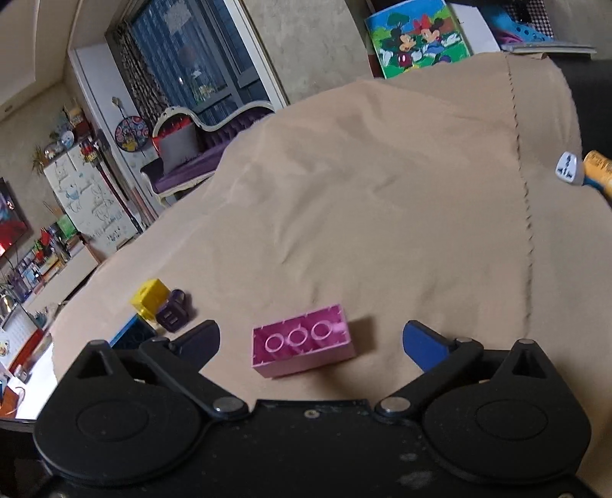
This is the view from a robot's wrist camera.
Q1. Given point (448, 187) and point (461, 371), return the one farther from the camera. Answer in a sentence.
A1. Point (448, 187), it's more distant.

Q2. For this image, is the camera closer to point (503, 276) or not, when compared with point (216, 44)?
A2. Yes

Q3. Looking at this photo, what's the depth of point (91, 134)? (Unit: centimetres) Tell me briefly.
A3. Somewhere near 200.3 cm.

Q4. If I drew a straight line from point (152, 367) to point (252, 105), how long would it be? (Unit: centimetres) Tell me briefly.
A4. Around 226.2 cm.

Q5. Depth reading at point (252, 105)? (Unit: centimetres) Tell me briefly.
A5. Depth: 195.8 cm.

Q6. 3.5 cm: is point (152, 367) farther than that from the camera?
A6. Yes

